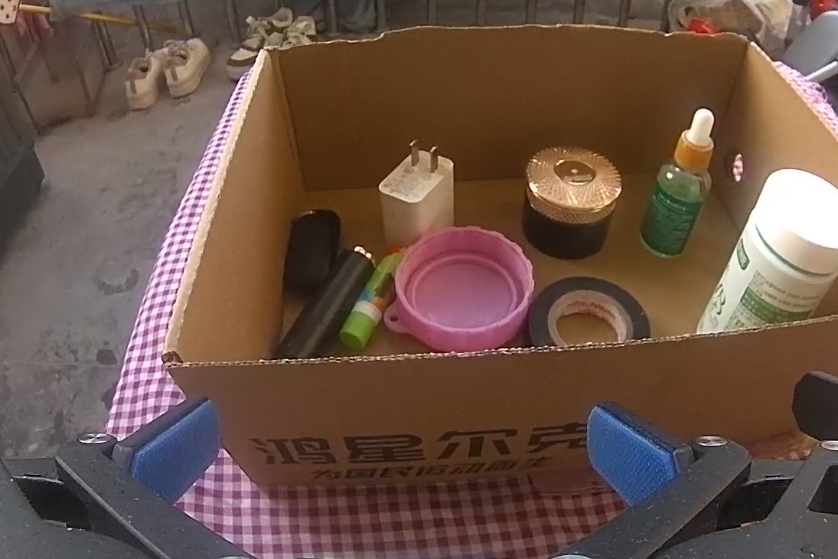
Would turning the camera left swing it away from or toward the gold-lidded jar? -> away from
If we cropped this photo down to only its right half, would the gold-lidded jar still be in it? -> yes
